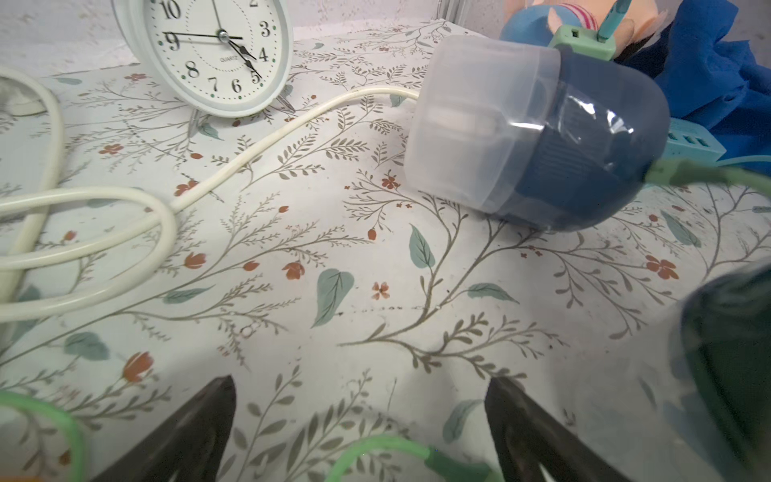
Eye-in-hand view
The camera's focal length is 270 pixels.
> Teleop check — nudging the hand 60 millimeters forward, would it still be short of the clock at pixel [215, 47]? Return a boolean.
True
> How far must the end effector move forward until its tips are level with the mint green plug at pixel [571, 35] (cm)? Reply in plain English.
Depth-wise, along the approach, the mint green plug at pixel [571, 35] lies in front of the fingers by 18.0 centimeters.
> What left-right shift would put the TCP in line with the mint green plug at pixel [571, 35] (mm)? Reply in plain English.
For the fingers to line up with the mint green plug at pixel [571, 35], the hand should shift 153 millimeters right.
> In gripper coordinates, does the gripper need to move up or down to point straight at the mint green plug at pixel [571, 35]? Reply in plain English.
In the gripper frame, the vertical direction toward the mint green plug at pixel [571, 35] is up.
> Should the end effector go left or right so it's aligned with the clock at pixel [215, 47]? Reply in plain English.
With respect to the fingers, the clock at pixel [215, 47] is located on the left.
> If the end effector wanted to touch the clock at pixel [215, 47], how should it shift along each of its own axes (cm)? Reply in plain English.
Using the gripper's own axes, the move from the fingertips to the clock at pixel [215, 47] is 10.2 centimeters left, 11.4 centimeters up and 15.6 centimeters forward.
